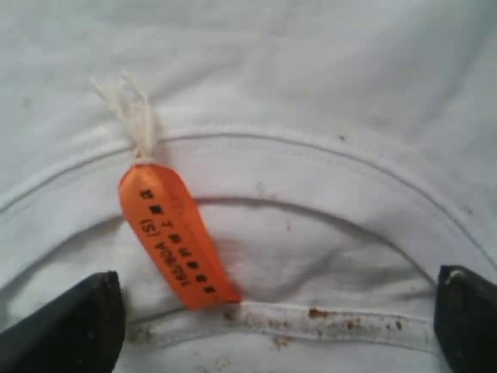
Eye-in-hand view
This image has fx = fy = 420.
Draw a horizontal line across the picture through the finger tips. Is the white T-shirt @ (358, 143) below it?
No.

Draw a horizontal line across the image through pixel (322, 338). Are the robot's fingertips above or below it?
Above.

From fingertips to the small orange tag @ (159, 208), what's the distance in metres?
About 0.042 m.

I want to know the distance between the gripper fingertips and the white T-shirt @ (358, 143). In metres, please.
Roughly 0.050 m.

